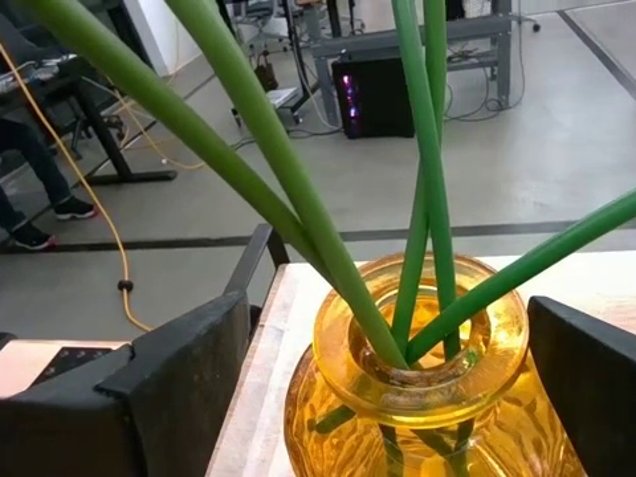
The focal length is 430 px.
Give me the range from the camera to the spot at (80, 298). Answer in metres. Reply in plain English.
2.1 meters, roughly.

Give me the range from the camera to the spot at (94, 233). Answer in metres. Reply in plain English.
2.5 meters, roughly.

Give me the range from the camera to the spot at (528, 175). Answer in metres. Reply in plain English.
2.0 meters, roughly.

Give me the range from the camera to the spot at (335, 365). Answer in metres. Reply in plain English.
0.1 meters, roughly.

Give me the range from the camera to the spot at (482, 48). Answer in metres. Reply in plain English.
2.7 meters, roughly.

